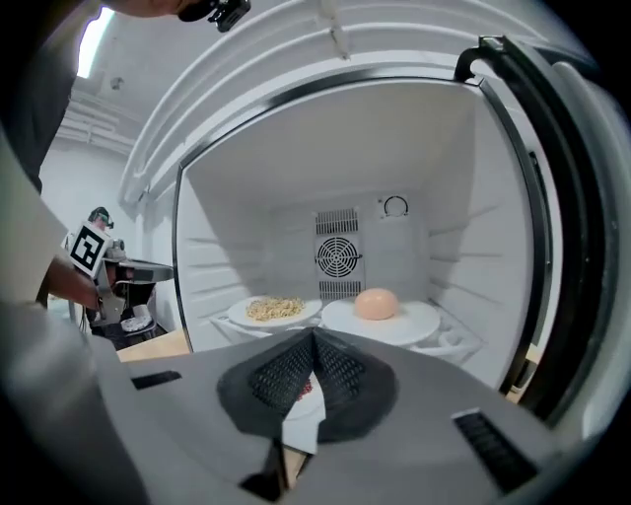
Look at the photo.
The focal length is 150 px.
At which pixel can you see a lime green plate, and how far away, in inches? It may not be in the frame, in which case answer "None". None
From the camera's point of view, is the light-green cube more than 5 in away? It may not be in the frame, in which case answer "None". None
Along the viewing direction, how far away is the bun plate, in inches? It may not be in the frame, in which case answer "None". 6.6 in.
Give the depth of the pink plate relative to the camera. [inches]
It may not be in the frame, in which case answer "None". None
